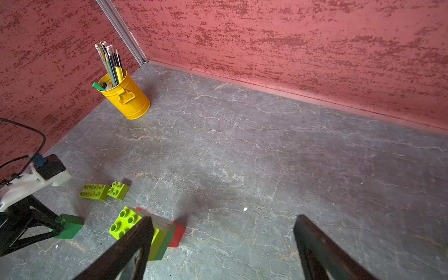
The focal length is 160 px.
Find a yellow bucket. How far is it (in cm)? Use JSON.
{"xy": [126, 96], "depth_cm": 45.1}
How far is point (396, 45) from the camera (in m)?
0.25
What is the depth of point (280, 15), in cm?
30.6
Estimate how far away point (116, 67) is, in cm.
43.6
